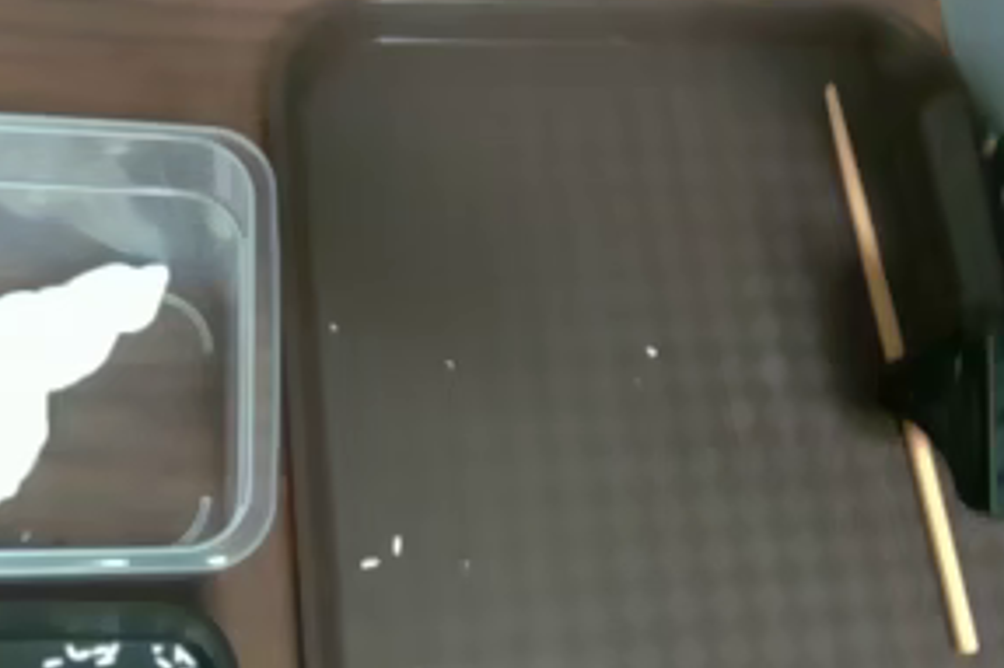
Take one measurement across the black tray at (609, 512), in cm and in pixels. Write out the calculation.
Real size ≈ 23.9 cm
Edges: (299, 533), (910, 492)
Size in the image = sqrt((910 - 299)^2 + (533 - 492)^2) = 612 px
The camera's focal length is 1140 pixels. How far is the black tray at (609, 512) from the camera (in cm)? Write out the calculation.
Depth = focal length * real size / size in the image = 1140 * 23.9 / 612 = 44.5 cm
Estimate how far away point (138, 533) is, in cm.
39.9
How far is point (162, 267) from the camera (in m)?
0.41
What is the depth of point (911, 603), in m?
0.43
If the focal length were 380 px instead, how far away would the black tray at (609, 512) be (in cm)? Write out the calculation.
Depth = focal length * real size / size in the image = 380 * 23.9 / 612 = 14.8 cm
